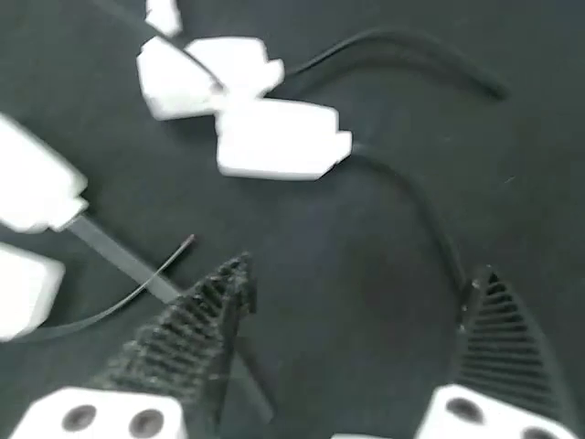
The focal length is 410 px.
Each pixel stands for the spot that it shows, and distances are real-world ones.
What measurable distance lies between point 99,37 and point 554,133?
0.749 feet

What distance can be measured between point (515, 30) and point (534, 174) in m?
0.07

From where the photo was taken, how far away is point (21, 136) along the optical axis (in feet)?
0.57

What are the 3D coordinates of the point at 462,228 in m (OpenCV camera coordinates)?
(0.086, 0.007, 0.206)

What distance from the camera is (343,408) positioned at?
0.20 m

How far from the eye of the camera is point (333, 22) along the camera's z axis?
0.673ft

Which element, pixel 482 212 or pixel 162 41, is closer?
pixel 162 41

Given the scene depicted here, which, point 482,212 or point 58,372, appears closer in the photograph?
point 58,372

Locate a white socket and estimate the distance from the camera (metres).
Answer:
[279, 139], 0.180 metres

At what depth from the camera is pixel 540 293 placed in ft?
0.68

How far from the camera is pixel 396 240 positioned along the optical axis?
0.20 metres

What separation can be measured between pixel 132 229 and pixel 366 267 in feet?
0.36

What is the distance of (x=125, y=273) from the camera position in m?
0.19

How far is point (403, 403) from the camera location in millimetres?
199

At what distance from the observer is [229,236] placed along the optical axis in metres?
0.20

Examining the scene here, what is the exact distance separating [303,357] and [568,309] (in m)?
0.14

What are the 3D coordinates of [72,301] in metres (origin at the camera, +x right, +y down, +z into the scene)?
(-0.096, 0.039, 0.187)
